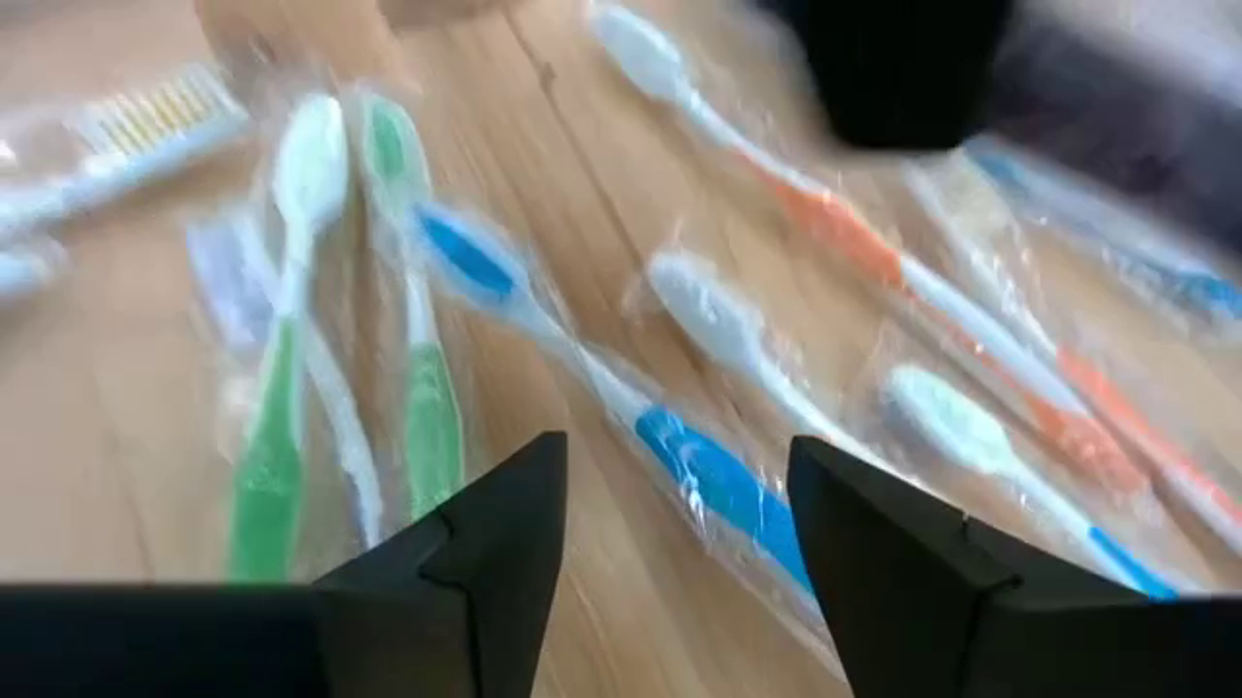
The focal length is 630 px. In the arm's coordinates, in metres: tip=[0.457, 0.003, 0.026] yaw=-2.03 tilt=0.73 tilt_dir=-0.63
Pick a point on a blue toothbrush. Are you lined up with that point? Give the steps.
Blue toothbrush: pixel (684, 454)
Spot straight below the gripper: (645, 486)
Offset right in the image: about 0.009 m
Offset up in the image: about 0.008 m
Image right, in the arm's axes = (cos(yaw), sin(yaw)) = (cos(-2.03), sin(-2.03)) = (-0.443, -0.896)
Image up, in the arm's axes = (-sin(yaw), cos(yaw)) = (0.896, -0.443)
Move = offset right * image right + offset up * image up = 0.009 * (-0.443, -0.896) + 0.008 * (0.896, -0.443) = (0.003, -0.012) m
Target = tip + move = (0.457, 0.003) + (0.003, -0.012) = (0.460, -0.009) m
Distance to move = sqrt(0.003^2 + (-0.012)^2) = 0.012 m
Lined up (within 0.02 m)? 0.012 < 0.02, so yes
